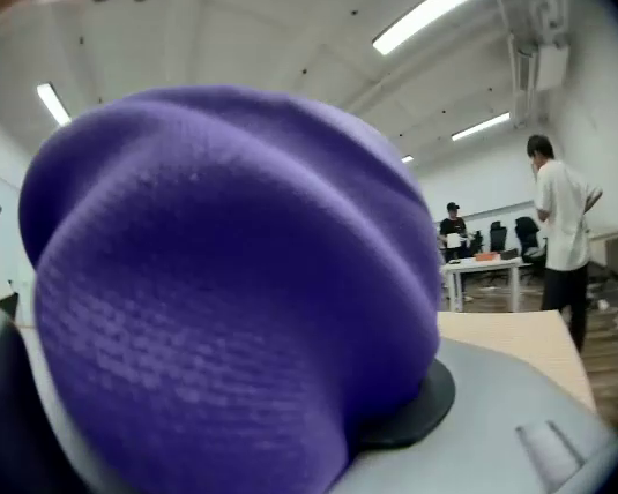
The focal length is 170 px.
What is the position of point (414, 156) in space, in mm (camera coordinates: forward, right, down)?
(3824, 2750, -2244)

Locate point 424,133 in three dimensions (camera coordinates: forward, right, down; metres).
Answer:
(2.987, 2.559, -2.361)

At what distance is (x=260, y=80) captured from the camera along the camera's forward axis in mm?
1741

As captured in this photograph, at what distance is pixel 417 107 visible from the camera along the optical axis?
7.640 ft

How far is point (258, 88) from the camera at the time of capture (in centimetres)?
187.2

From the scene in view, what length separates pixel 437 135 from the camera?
3001 mm

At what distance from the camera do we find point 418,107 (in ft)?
7.621

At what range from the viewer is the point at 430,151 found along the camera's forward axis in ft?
11.474

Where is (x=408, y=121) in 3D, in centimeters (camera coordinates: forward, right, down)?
(270.3, 200.6, -236.9)

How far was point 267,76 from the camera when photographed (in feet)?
5.612

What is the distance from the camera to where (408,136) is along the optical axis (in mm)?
3155

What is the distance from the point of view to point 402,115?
8.436ft
